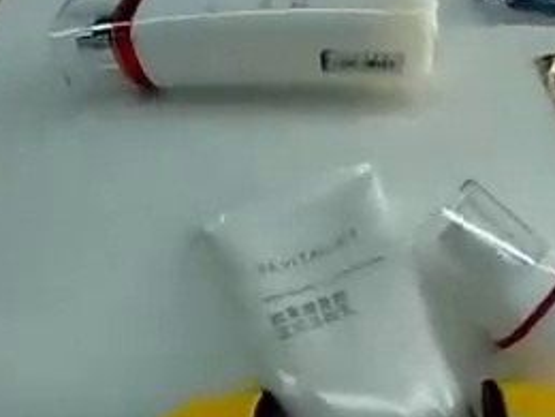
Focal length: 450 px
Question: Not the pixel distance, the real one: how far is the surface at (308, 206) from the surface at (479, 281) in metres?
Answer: About 0.062 m

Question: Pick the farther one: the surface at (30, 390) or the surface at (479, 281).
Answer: The surface at (30, 390)

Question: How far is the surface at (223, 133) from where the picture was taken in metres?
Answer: About 0.176 m

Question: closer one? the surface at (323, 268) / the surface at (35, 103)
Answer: The surface at (323, 268)

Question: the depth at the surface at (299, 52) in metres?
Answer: About 0.160 m

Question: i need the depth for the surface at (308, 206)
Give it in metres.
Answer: About 0.154 m

